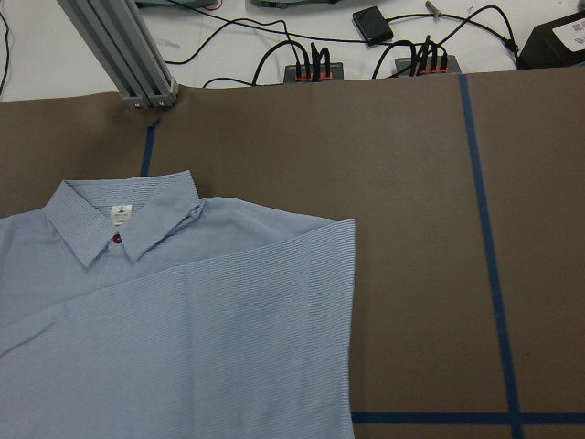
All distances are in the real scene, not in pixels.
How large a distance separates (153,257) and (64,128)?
0.235 metres

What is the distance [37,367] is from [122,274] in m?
0.124

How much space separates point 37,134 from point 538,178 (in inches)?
24.75

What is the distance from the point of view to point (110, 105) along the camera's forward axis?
1.864ft

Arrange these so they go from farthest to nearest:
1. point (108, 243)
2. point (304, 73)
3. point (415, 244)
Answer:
point (304, 73), point (108, 243), point (415, 244)

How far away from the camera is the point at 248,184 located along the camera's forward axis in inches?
19.96

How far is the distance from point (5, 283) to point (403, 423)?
458 millimetres

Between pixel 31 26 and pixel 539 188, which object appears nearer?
pixel 539 188

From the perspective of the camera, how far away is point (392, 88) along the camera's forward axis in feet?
1.774

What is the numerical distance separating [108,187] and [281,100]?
24.4 cm

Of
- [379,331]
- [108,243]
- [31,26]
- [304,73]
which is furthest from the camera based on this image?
[31,26]

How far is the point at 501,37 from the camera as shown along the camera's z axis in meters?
0.681

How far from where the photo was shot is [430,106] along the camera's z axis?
1.724 ft

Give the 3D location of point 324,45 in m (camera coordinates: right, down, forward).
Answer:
(0.053, -0.292, 0.714)

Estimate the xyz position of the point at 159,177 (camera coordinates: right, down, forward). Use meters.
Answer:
(-0.164, -0.049, 0.516)

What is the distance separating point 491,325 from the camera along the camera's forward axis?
42.0cm

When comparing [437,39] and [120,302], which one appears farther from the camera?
[437,39]

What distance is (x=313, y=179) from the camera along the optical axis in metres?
0.501

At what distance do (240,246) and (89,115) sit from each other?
0.288 meters

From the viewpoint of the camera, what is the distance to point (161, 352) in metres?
0.435

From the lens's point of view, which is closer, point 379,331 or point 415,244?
point 379,331

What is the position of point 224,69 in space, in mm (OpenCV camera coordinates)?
(-117, -251, 715)

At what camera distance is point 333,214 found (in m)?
0.482
